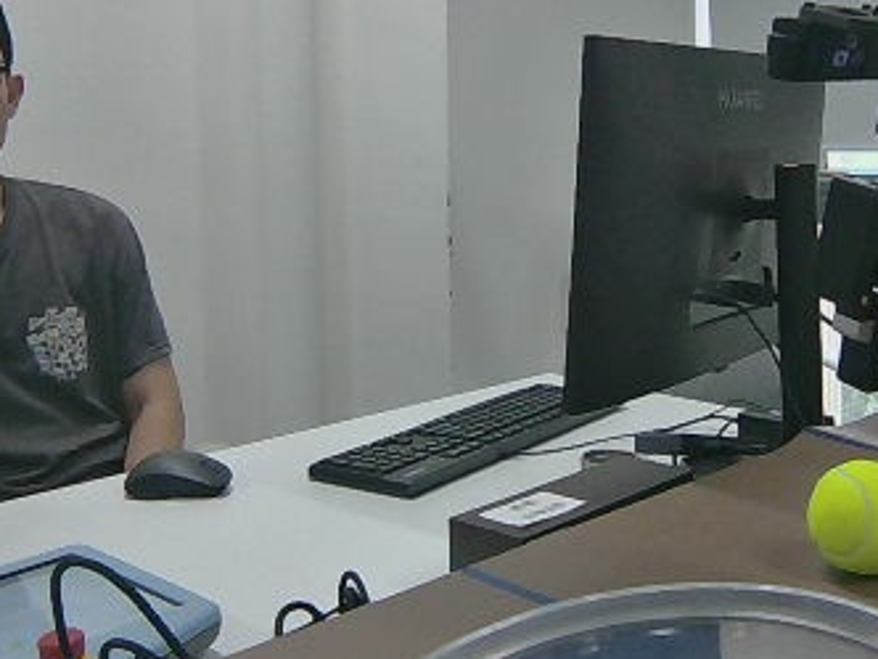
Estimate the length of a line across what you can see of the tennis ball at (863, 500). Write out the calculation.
Actual size ≈ 6.6 cm
Edge pixels: (863, 461), (863, 572)
Size in the image = 572 - 461 = 111 px
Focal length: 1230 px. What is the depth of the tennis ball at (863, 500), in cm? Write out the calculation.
Distance from the camera = focal length * actual size / size in the image = 1230 * 6.6 / 111 = 73.1 cm
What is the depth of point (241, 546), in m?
1.090
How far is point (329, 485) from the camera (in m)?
1.269
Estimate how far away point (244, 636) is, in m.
0.898
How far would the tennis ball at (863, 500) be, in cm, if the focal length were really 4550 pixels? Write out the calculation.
Distance from the camera = focal length * actual size / size in the image = 4550 * 6.6 / 111 = 270.5 cm
